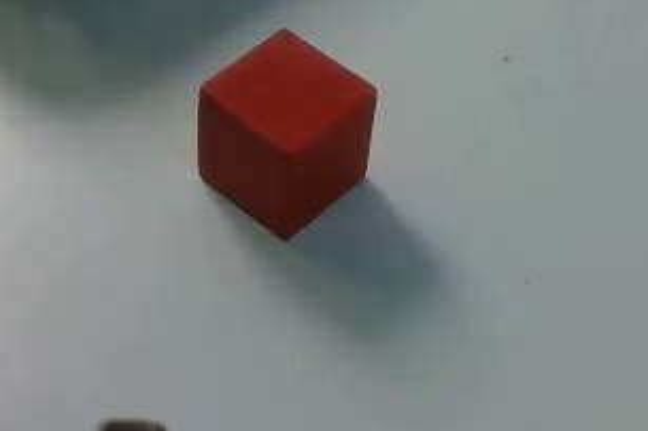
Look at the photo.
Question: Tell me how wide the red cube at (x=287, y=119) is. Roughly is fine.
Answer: 7 centimetres

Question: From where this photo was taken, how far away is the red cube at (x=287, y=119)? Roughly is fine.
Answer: 47 centimetres

